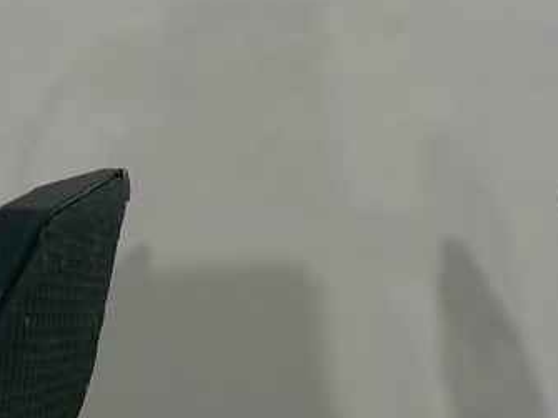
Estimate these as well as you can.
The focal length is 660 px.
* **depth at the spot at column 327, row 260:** 19 centimetres
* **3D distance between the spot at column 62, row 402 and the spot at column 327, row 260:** 11 centimetres
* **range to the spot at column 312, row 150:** 21 centimetres
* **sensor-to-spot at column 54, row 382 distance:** 8 centimetres
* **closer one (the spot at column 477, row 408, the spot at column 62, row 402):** The spot at column 62, row 402
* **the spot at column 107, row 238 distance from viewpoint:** 10 centimetres
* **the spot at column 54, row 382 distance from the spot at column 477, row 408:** 11 centimetres
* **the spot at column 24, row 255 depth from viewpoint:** 7 centimetres
